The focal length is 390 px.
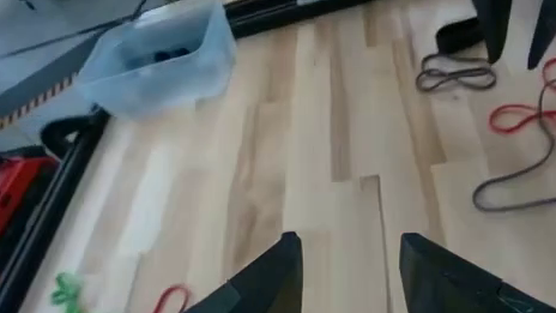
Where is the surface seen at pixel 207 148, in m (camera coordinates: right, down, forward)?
(-0.076, -0.009, 0.441)

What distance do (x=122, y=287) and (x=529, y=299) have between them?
0.365 m

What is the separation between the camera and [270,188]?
1.211 feet

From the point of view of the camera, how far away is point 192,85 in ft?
1.611

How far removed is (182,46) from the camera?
58.0 cm

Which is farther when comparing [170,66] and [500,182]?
[170,66]

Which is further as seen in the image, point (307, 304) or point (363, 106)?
point (363, 106)

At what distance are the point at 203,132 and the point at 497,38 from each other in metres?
0.316

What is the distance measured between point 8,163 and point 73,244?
1374 mm

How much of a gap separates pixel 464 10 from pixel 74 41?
132.44 inches

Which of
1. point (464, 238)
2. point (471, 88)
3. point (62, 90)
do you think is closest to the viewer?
point (464, 238)

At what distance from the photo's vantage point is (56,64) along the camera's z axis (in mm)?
3034

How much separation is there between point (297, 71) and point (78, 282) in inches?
12.64

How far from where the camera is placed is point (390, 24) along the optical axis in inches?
18.04

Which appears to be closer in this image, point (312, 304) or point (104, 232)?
point (312, 304)

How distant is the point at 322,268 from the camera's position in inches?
11.67

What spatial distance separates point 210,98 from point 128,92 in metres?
0.101

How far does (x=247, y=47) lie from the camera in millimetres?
545

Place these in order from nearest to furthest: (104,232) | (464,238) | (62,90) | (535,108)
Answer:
(464,238), (535,108), (104,232), (62,90)

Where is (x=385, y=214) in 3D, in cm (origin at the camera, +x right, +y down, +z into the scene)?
(8.7, 4.6, 30.5)

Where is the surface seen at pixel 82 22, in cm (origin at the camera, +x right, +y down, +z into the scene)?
(-159.1, -109.2, 341.1)

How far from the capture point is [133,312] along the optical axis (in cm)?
34.0

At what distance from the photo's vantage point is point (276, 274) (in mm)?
79
